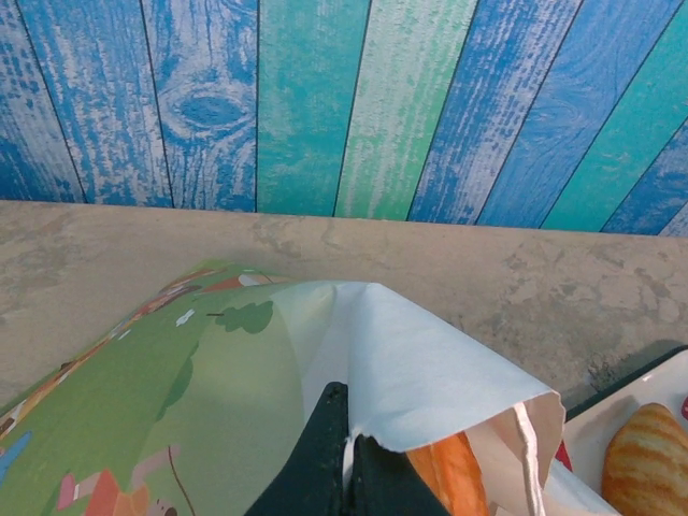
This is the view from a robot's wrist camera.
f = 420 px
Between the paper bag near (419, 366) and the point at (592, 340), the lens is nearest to the paper bag near (419, 366).
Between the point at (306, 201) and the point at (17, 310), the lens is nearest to the point at (17, 310).
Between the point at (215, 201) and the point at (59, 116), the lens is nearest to the point at (59, 116).
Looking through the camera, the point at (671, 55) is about 16.4 inches away.
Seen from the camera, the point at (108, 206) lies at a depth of 18.0 inches.
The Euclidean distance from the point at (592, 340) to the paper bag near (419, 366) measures 17.0 inches.
